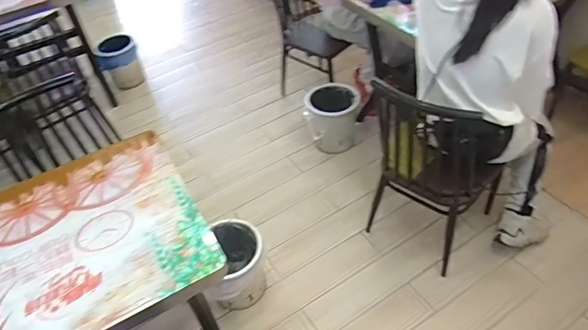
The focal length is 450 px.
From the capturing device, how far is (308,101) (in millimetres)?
2288

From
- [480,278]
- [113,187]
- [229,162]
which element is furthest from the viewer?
[229,162]

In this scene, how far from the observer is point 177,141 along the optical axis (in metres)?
2.530

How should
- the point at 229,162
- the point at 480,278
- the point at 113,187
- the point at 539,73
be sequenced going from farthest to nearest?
the point at 229,162, the point at 480,278, the point at 539,73, the point at 113,187

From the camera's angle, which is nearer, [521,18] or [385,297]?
[521,18]

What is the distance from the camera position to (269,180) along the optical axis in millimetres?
2313

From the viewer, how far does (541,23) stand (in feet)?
4.243

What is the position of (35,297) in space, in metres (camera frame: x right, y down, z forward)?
(-0.594, 0.306, 1.037)

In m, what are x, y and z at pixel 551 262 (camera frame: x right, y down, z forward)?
(1.036, 0.394, 1.801)

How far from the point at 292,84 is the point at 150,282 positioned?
6.024 ft

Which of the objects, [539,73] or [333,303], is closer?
[539,73]

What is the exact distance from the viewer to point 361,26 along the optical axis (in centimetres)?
221.7

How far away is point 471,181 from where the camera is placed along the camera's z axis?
1.581m

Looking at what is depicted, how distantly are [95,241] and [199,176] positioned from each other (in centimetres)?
136.7

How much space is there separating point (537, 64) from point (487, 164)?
0.405 meters

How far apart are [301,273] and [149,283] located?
921 mm

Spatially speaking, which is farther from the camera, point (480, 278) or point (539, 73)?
point (480, 278)

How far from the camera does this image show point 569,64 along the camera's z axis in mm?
2250

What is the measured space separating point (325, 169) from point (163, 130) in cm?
98.4

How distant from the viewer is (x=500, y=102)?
1.429 meters

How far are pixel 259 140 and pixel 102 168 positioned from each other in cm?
117.3

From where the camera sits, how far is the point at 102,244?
3.707ft

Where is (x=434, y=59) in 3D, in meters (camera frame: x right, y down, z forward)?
(0.441, -0.331, 1.413)
